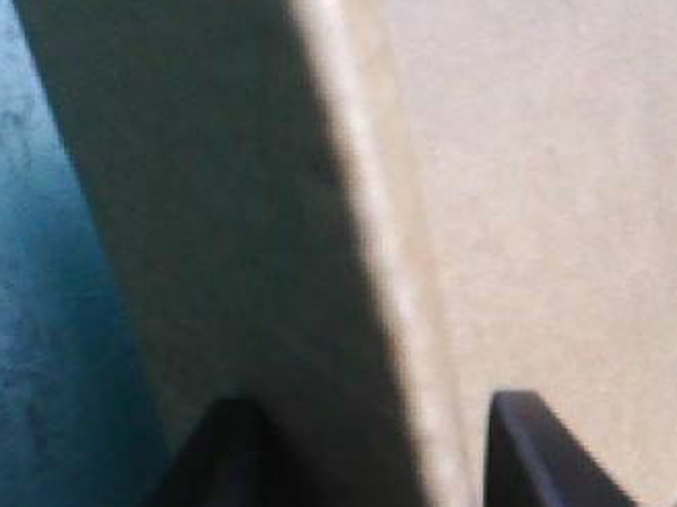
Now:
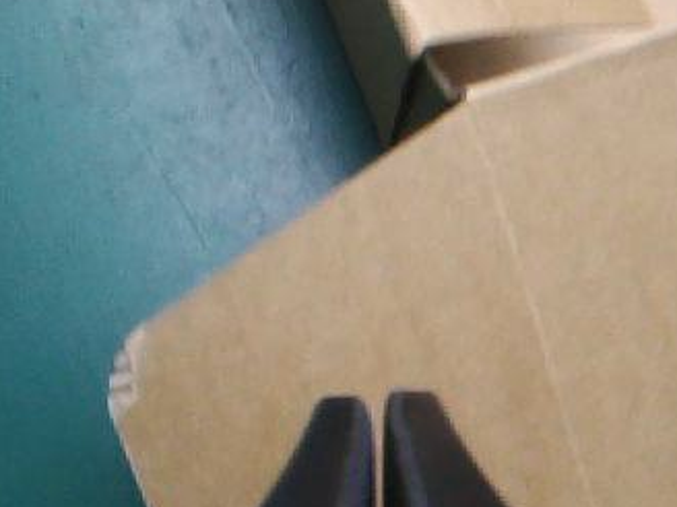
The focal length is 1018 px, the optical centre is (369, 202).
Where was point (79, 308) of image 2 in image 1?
out of view
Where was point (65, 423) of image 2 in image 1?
out of view
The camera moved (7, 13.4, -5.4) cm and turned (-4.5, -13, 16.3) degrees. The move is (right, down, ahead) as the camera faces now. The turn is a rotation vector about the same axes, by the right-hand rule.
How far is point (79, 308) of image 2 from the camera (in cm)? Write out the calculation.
Match in image 1: out of view, so can't triangulate
Depth by eye ≈ 30.5 cm
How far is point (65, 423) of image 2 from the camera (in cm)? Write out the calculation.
Match in image 1: out of view, so can't triangulate
Depth by eye ≈ 29.8 cm
